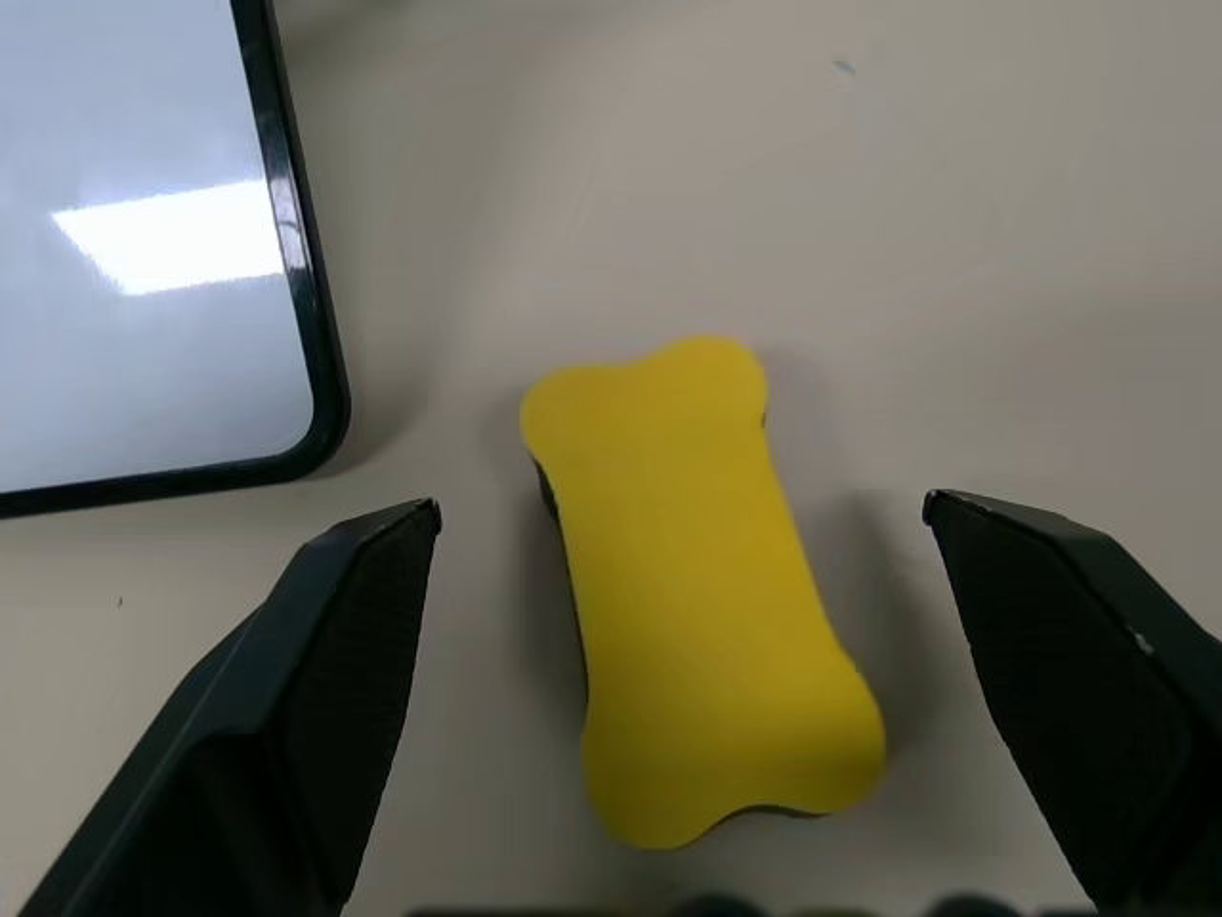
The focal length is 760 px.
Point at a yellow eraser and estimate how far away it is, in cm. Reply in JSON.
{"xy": [728, 707], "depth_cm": 9.0}
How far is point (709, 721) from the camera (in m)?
0.09
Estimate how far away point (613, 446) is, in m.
0.10
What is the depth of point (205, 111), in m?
0.10
